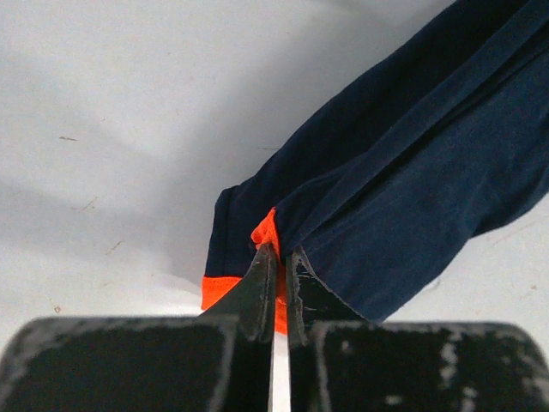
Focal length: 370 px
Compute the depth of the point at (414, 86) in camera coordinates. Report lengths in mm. 173
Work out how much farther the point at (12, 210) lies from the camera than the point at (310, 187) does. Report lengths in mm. 51
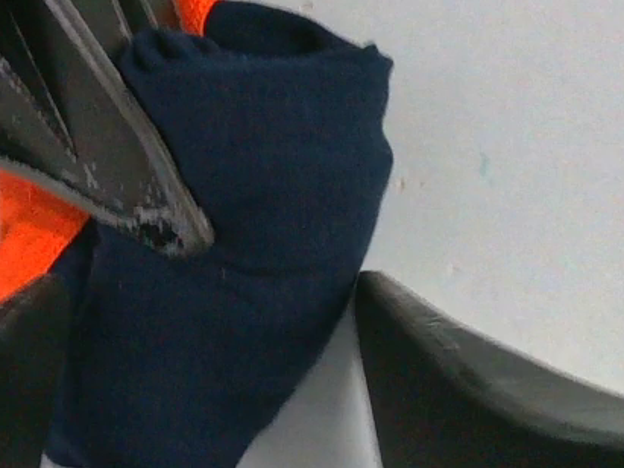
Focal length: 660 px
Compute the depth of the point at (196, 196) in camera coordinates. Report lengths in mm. 132
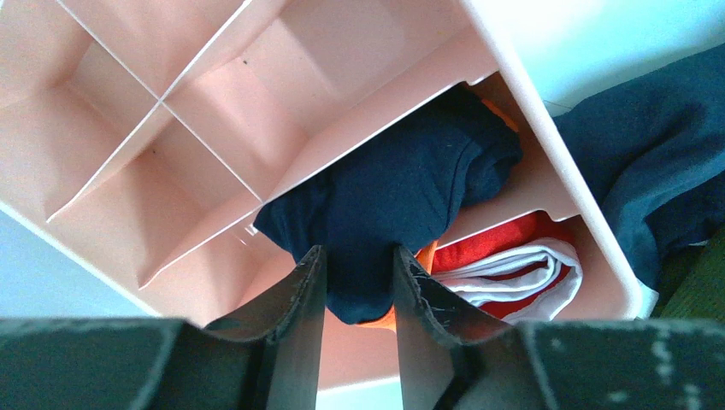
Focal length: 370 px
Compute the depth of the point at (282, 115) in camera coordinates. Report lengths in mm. 211
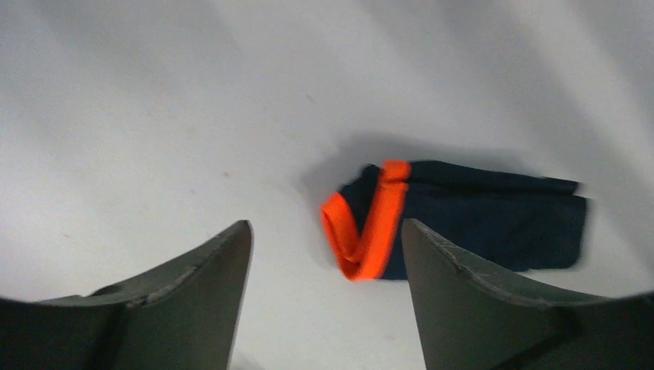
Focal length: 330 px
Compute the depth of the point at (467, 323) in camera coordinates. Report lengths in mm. 79
